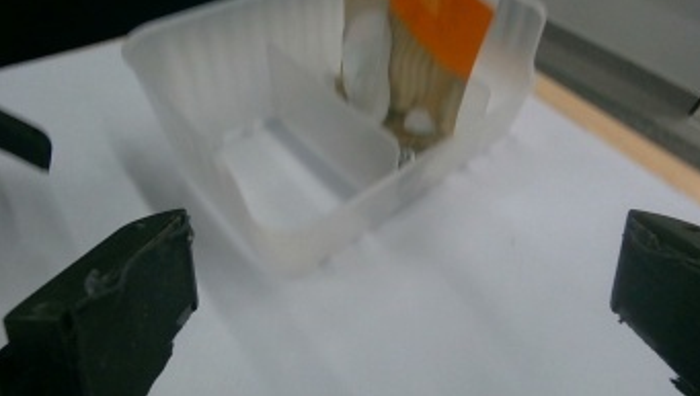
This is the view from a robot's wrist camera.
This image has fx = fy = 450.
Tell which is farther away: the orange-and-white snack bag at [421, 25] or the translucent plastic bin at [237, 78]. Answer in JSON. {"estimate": "translucent plastic bin"}
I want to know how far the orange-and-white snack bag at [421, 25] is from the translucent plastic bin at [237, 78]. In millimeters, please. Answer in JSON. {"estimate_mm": 135}
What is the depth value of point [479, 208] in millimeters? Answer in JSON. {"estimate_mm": 290}
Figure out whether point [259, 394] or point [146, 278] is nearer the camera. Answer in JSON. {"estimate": "point [146, 278]"}
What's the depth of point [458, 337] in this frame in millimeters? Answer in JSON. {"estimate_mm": 233}
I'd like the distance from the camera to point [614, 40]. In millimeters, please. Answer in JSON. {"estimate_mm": 1492}
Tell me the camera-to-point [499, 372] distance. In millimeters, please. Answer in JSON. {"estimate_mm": 221}
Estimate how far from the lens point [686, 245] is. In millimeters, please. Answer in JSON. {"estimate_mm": 71}
